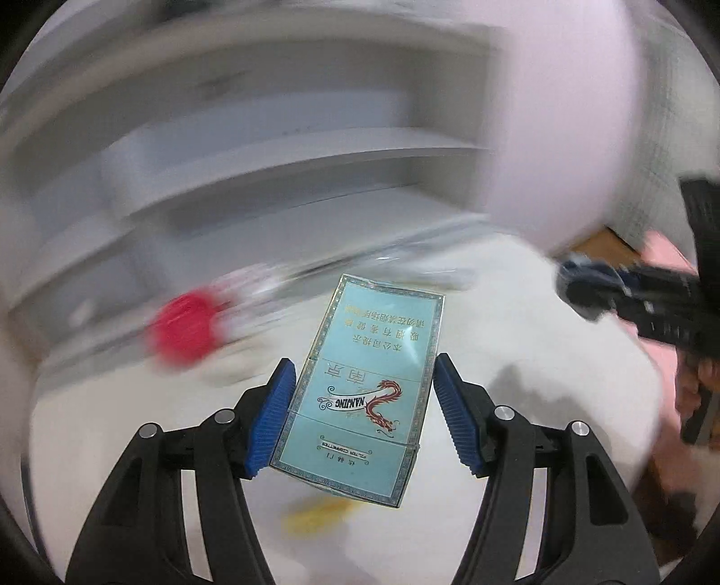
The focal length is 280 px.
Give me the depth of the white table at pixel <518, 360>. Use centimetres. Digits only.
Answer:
23.1
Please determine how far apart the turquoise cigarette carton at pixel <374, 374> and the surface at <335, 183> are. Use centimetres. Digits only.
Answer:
40.6
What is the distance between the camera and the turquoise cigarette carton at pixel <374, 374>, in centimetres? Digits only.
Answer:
12.0
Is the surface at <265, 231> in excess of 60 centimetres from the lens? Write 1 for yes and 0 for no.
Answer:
0
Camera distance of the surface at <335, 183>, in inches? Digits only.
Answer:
17.9
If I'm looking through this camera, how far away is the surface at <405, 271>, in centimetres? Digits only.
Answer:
32.1
